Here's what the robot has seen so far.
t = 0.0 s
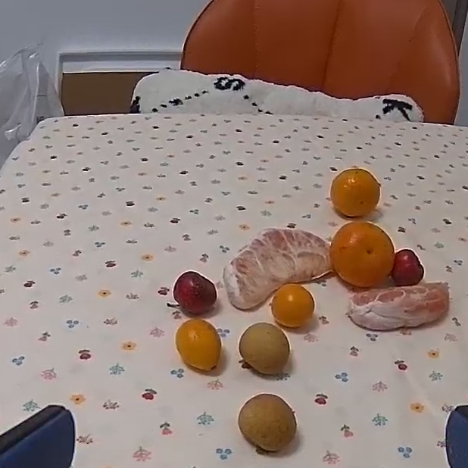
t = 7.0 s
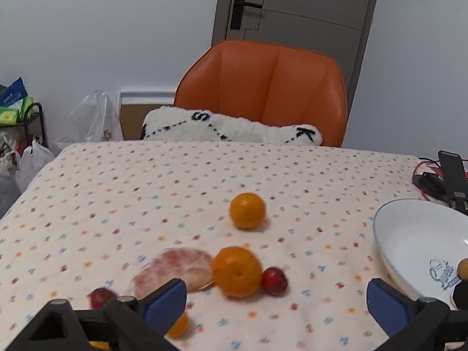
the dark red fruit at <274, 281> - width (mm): 23
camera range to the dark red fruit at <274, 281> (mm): 256
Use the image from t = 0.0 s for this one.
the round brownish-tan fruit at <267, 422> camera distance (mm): 251
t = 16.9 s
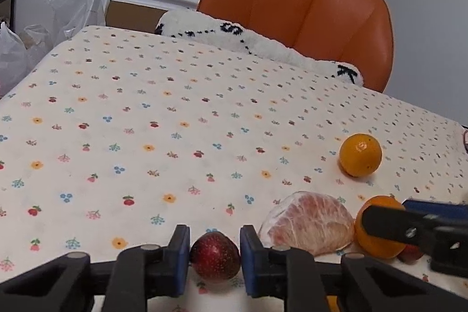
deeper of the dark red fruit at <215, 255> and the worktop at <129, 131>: worktop
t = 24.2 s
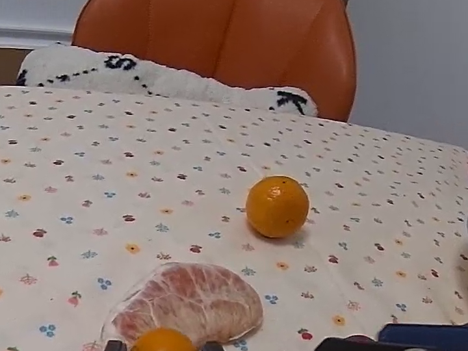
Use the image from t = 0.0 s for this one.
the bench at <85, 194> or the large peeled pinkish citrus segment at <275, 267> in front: large peeled pinkish citrus segment
